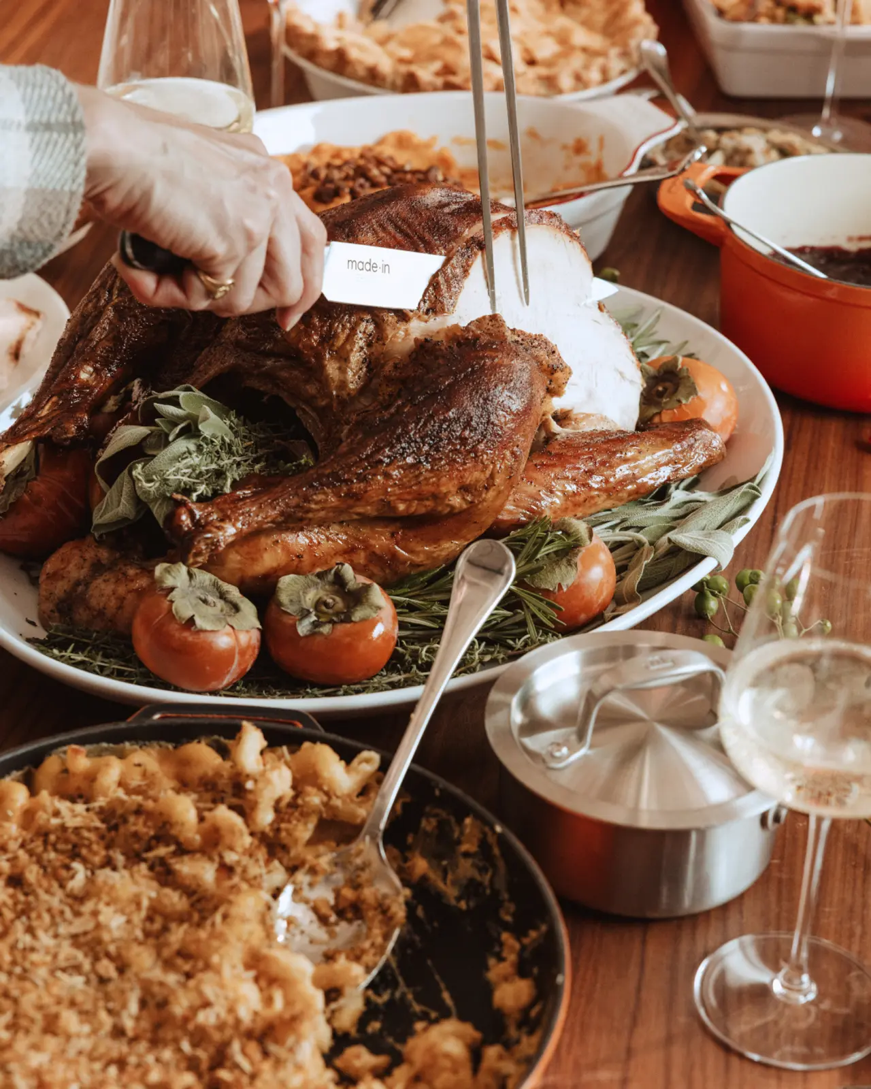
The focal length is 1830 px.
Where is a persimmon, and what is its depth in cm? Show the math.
Location: (330, 626)
Edge pixels: (264, 621), (397, 633)
Apparent size = sqrt((397 - 264)^2 + (633 - 621)^2) = 134 px
Actual size: about 6.5 cm
Distance = focal length * actual size / apparent size = 1830 * 6.5 / 134 = 88.8 cm
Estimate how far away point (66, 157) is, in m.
0.756
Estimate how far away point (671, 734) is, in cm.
79.4
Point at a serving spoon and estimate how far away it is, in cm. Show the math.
Location: (367, 847)
Edge pixels: (311, 958), (501, 544)
Apparent size = sqrt((501 - 311)^2 + (958 - 544)^2) = 456 px
Actual size: about 19.4 cm
Distance = focal length * actual size / apparent size = 1830 * 19.4 / 456 = 77.9 cm
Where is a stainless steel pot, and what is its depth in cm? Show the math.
Location: (627, 773)
Edge pixels: (540, 649), (716, 904)
Apparent size = sqrt((716 - 540)^2 + (904 - 649)^2) = 310 px
Actual size: about 13.4 cm
Distance = focal length * actual size / apparent size = 1830 * 13.4 / 310 = 79.1 cm
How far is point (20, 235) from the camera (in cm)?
76.9
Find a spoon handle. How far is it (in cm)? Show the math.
Location: (457, 636)
Edge pixels: (366, 838), (499, 542)
Apparent size = sqrt((499 - 366)^2 + (838 - 542)^2) = 325 px
Actual size: about 15.1 cm
Distance = focal length * actual size / apparent size = 1830 * 15.1 / 325 = 85.0 cm
